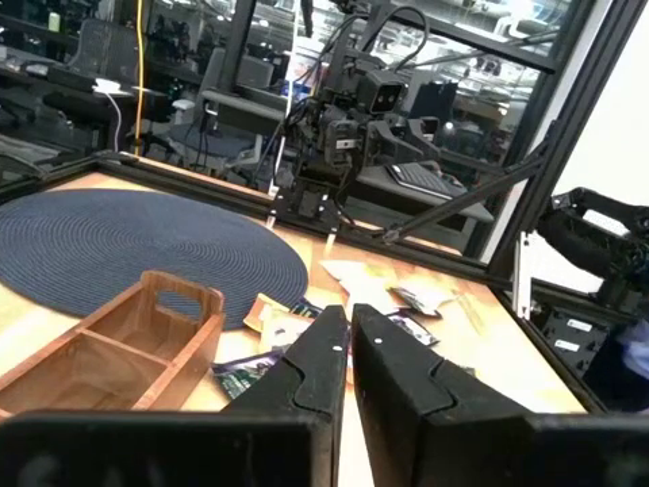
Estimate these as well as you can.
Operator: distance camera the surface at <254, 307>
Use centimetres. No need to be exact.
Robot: Depth: 46 centimetres.
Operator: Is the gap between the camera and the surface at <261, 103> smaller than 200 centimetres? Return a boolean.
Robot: true
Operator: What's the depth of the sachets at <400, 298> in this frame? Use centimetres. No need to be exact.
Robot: Roughly 60 centimetres from the viewpoint.
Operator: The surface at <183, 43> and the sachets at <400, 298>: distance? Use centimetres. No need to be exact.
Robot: Just about 329 centimetres.
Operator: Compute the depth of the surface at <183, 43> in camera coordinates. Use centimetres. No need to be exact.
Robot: I'd estimate 325 centimetres.
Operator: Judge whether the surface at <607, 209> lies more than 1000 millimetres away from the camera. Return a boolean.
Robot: false
